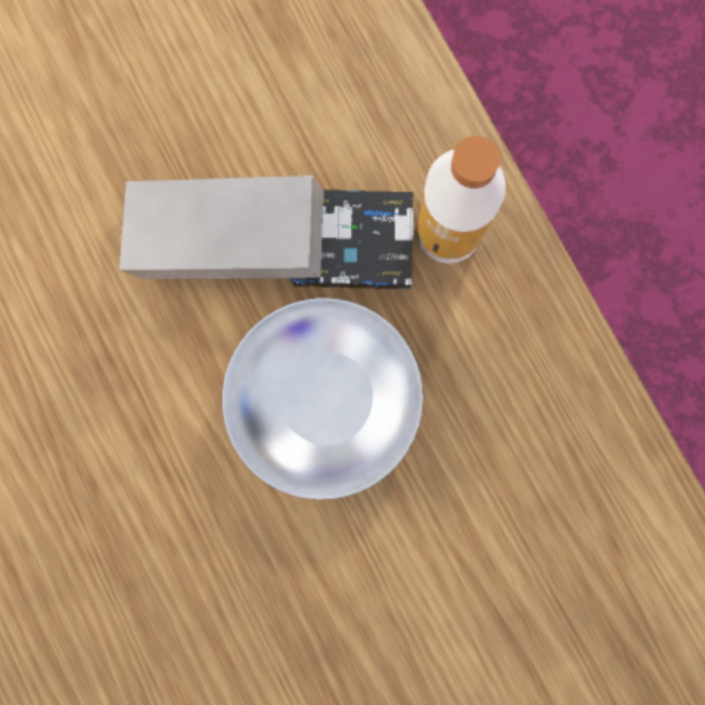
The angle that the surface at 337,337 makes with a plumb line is 62°.
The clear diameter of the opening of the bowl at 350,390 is 152 millimeters.
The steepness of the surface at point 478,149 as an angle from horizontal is 0°.
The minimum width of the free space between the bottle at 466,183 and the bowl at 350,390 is 73 millimeters.
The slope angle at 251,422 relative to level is 39°.
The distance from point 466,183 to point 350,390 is 212 millimeters.
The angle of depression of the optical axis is 84°.
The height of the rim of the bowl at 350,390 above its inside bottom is 39 millimeters.
